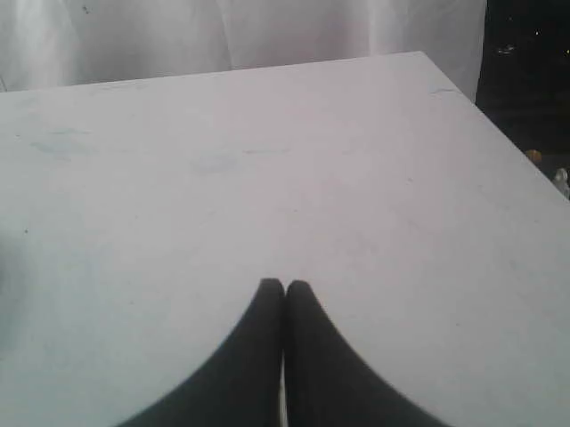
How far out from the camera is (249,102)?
612 mm

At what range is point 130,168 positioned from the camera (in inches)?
19.62

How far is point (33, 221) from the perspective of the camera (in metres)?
0.436

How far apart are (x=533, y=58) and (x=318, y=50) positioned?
5.868 feet

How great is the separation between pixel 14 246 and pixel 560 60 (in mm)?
2361

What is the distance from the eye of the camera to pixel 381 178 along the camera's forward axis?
439 millimetres

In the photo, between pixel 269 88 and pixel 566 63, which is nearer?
pixel 269 88

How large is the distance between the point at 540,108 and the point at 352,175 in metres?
1.964

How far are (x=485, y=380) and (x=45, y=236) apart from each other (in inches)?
15.00

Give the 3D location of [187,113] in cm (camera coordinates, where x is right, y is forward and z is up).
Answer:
(-13.2, 60.2, 11.0)

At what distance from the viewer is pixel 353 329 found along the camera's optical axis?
0.985 ft

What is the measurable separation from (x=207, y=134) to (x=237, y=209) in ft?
0.533

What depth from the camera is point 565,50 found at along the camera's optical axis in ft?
6.706

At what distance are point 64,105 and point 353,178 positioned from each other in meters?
0.468

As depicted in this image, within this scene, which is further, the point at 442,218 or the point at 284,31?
the point at 284,31

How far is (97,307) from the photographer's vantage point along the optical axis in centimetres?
33.8

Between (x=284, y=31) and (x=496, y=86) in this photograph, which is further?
(x=496, y=86)

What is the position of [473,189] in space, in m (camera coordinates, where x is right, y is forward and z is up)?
(0.176, 0.410, 0.004)

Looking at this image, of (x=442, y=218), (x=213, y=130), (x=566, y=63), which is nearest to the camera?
(x=442, y=218)

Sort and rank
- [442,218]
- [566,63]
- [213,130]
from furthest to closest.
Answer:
[566,63]
[213,130]
[442,218]

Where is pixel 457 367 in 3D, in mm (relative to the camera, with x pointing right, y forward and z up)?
(106, 272, -107)

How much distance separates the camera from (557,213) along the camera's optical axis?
374mm

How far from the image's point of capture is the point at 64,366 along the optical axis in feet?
0.975
